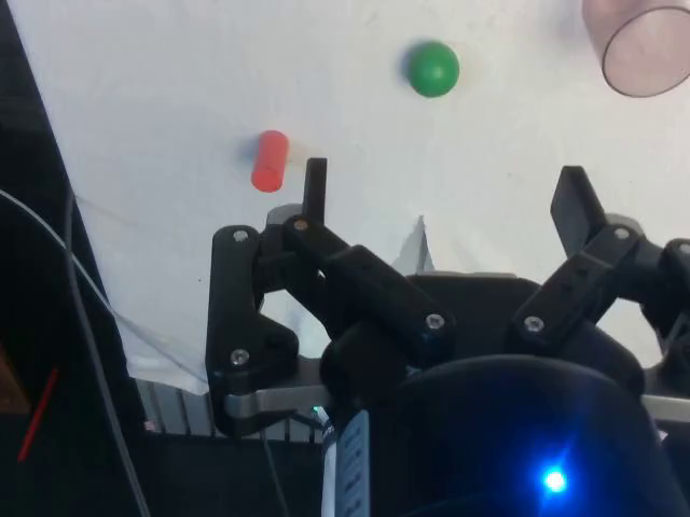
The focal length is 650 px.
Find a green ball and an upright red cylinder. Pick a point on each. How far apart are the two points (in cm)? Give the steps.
Green ball: at (435, 67), depth ≈ 53.7 cm
Upright red cylinder: at (271, 159), depth ≈ 59.9 cm
Difference across the image ≈ 15.5 cm
Depth difference = 59.9 - 53.7 = 6.2 cm
Distance = sqrt(difference across the image^2 + depth difference^2) = sqrt(15.5^2 + 6.2^2) = 16.7 cm
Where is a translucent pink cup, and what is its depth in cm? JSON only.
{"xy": [642, 43], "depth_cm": 45.3}
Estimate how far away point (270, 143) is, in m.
0.616
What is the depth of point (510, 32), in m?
0.548
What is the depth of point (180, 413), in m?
1.026
